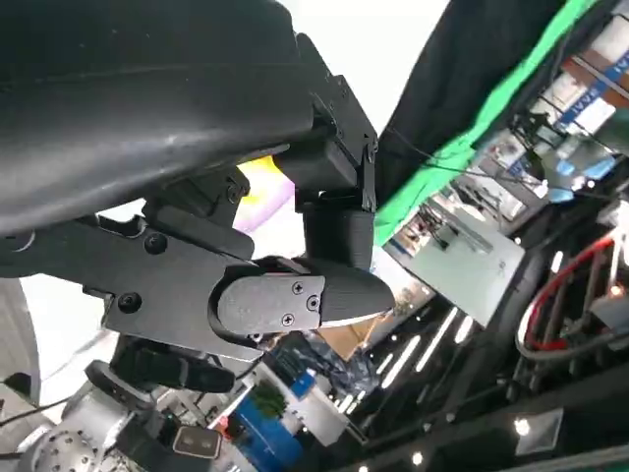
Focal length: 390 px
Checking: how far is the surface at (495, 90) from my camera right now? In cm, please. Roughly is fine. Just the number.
74
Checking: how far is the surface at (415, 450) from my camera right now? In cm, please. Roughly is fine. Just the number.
367
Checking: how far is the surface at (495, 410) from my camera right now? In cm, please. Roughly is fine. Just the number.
331
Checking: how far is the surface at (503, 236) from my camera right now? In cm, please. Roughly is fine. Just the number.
158
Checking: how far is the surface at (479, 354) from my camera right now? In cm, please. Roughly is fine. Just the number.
396
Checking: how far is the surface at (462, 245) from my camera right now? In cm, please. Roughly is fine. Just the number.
155
